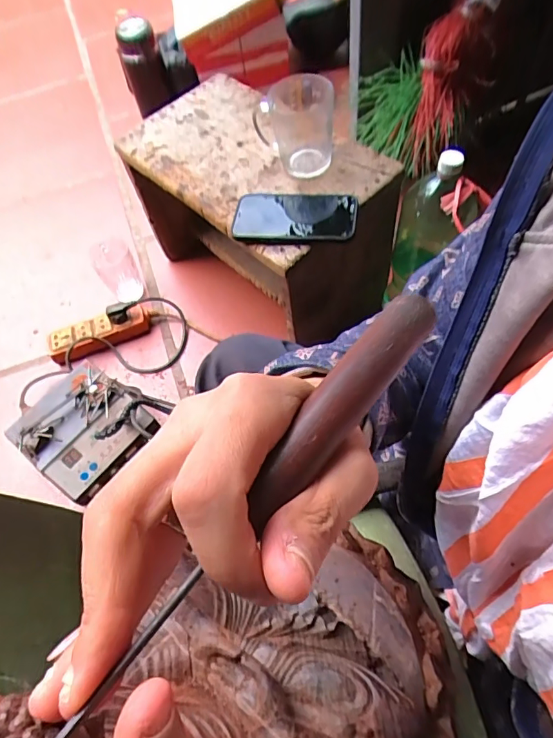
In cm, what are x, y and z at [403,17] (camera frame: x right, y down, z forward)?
(21.0, -58.0, 78.7)

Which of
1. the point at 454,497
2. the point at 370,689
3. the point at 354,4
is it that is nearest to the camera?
the point at 370,689

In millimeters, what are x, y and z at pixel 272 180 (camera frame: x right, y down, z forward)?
(-5, -261, 662)

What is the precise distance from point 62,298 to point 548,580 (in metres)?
0.95

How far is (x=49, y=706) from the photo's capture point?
12.0 cm

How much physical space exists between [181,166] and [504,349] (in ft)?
1.95

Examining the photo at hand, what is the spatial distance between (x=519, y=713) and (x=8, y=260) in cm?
107.8

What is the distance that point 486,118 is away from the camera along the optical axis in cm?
106.4

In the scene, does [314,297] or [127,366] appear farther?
[127,366]

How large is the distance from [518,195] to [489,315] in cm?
6.0

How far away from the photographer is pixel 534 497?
248mm

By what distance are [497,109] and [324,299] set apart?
719mm

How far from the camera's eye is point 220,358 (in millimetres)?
584

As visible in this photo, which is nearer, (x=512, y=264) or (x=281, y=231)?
(x=512, y=264)

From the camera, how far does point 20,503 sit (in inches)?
13.52

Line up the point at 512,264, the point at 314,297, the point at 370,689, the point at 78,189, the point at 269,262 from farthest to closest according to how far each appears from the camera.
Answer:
the point at 78,189 > the point at 314,297 > the point at 269,262 > the point at 370,689 > the point at 512,264

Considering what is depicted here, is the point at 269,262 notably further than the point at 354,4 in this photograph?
No

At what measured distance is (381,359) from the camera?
0.558 ft

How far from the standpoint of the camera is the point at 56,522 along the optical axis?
373 mm

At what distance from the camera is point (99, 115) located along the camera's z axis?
1.11 m

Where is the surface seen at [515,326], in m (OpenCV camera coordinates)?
(0.118, -0.021, 0.236)

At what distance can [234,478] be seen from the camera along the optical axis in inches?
4.95

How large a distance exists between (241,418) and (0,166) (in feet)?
4.15
